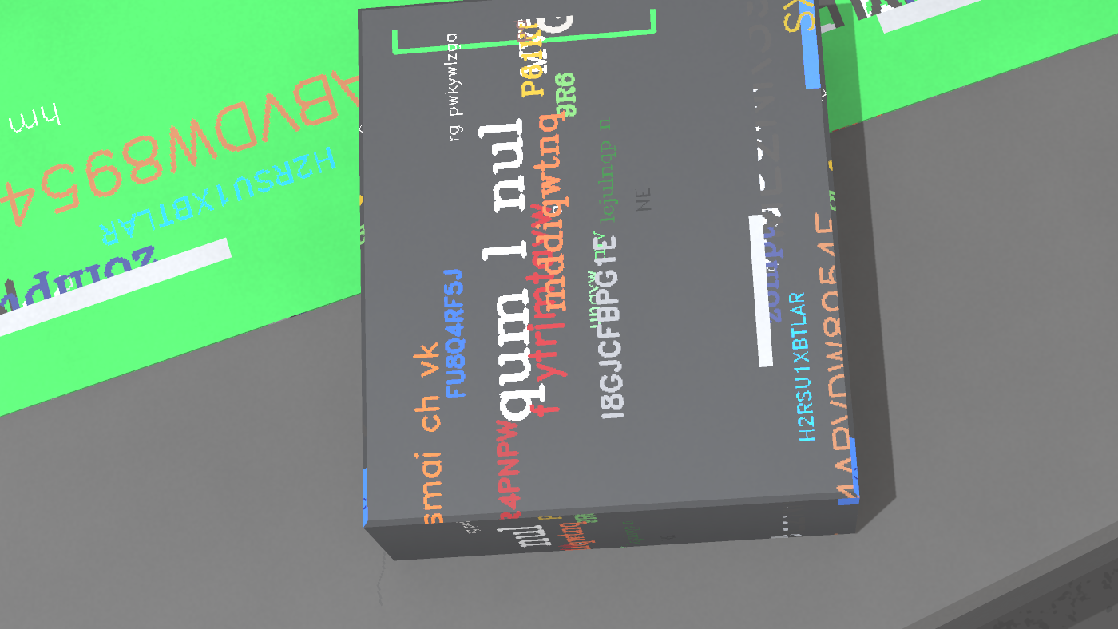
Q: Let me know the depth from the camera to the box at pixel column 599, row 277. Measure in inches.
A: 12.6
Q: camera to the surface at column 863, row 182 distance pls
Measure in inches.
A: 13.7
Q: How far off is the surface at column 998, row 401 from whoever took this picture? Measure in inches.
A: 13.2
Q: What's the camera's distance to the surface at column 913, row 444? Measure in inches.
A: 13.2
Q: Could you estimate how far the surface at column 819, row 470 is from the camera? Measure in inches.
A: 12.1
